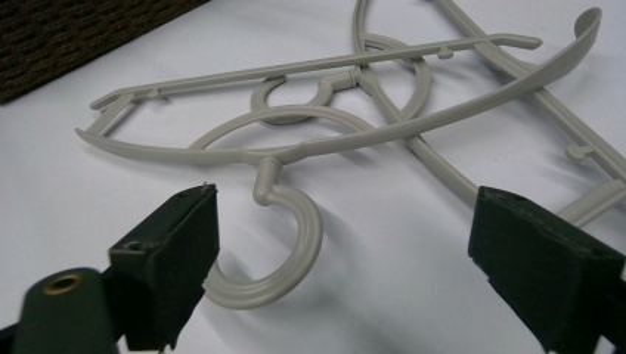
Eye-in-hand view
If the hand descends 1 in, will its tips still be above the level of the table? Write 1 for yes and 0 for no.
1.

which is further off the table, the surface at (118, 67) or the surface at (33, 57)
surface at (33, 57)

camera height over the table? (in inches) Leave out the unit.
6.1

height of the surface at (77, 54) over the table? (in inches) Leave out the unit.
0.6

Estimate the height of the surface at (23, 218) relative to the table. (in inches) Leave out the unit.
0.0

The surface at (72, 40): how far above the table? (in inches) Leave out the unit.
1.1

